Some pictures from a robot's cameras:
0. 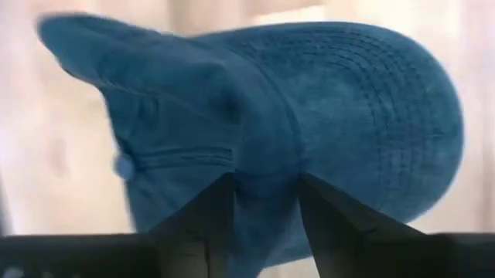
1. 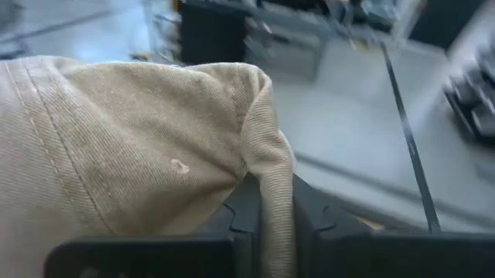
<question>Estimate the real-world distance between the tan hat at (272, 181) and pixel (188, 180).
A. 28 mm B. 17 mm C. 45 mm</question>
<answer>C</answer>
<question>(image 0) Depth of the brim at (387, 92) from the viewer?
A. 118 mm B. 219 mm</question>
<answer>A</answer>
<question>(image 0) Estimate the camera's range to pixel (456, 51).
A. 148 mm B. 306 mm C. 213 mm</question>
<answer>A</answer>
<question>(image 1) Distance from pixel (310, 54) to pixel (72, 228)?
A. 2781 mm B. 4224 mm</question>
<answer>A</answer>
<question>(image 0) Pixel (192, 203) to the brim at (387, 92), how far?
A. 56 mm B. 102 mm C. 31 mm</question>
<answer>B</answer>
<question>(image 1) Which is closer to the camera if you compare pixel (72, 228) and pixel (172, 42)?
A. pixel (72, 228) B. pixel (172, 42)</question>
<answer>A</answer>
